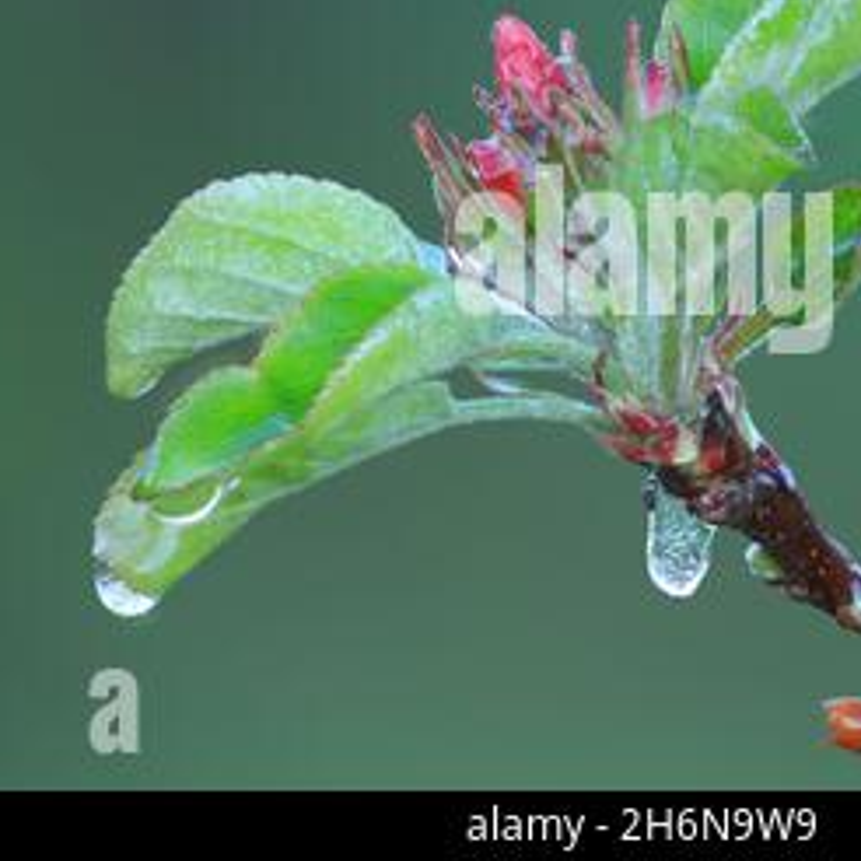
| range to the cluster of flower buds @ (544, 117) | 22 cm |
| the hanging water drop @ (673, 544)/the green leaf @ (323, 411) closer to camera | The green leaf |
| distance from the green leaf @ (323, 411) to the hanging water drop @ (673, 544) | 5 cm |
